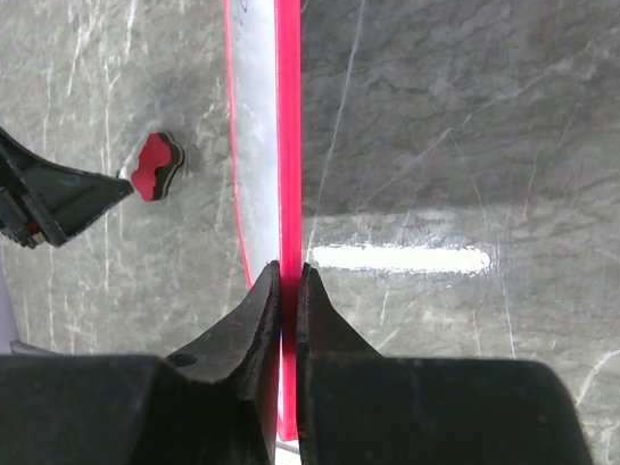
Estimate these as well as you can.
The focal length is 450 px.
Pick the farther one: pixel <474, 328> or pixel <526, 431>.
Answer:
It would be pixel <474, 328>.
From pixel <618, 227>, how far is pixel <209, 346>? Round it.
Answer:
Roughly 26 cm.
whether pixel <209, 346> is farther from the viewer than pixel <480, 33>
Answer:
no
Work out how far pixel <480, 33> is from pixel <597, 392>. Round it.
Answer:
About 24 cm apart.
